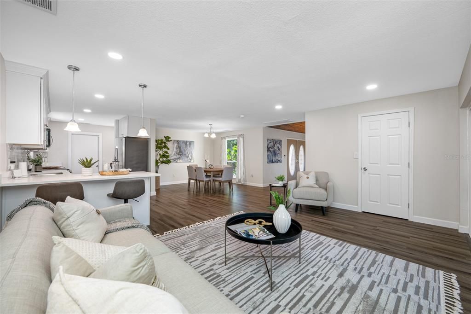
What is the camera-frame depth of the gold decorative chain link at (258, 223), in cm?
230.7
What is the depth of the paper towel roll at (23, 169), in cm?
256.4
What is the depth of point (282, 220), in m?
2.03
